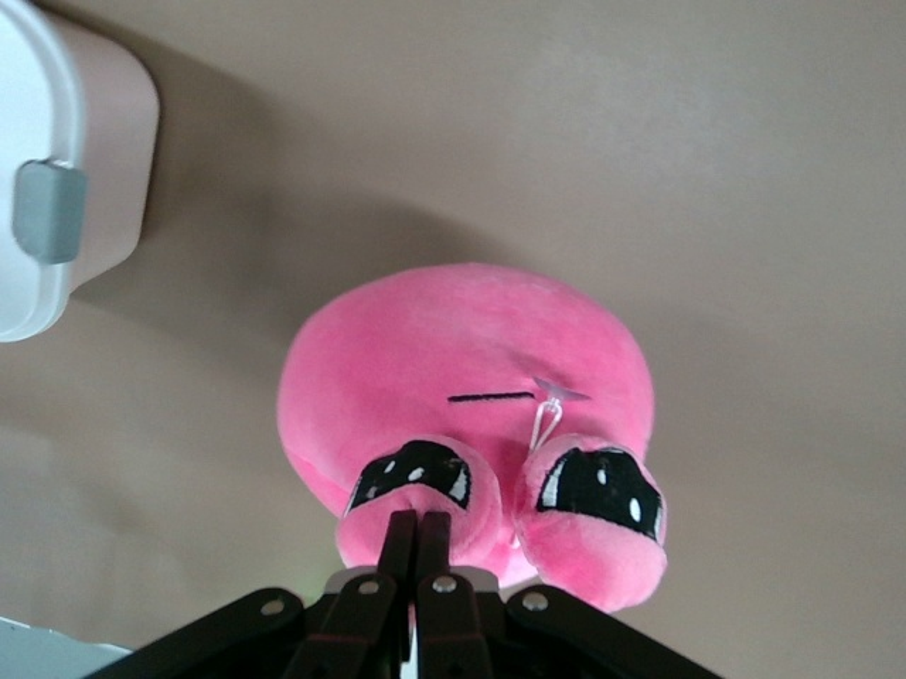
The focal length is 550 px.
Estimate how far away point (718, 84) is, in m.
0.427
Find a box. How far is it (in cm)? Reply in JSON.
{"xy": [58, 143], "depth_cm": 33.5}
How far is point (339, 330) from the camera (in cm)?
24.5
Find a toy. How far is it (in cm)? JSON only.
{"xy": [467, 368], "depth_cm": 21.7}
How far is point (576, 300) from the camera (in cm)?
23.7
